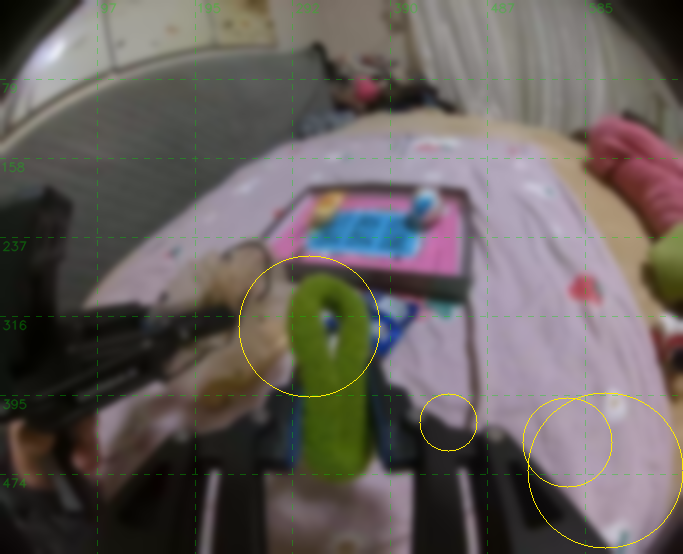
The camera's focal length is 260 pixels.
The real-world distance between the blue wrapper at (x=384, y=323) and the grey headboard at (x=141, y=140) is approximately 86.5 centimeters.
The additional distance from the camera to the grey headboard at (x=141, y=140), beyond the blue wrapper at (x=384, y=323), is 28.4 centimeters.
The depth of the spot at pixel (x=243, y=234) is 46.5 centimeters.
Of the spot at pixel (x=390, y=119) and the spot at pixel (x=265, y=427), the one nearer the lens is the spot at pixel (x=265, y=427).
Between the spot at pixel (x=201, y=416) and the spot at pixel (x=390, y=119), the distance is 146.7 centimeters.
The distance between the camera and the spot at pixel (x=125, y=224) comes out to 53.6 centimeters.
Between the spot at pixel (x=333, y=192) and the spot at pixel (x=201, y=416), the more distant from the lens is the spot at pixel (x=333, y=192).
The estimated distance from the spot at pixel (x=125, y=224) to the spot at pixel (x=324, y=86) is 148.9 centimeters.
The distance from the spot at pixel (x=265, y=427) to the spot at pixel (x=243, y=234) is 45.4 centimeters.
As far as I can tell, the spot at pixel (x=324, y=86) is 129.8 centimeters from the camera.
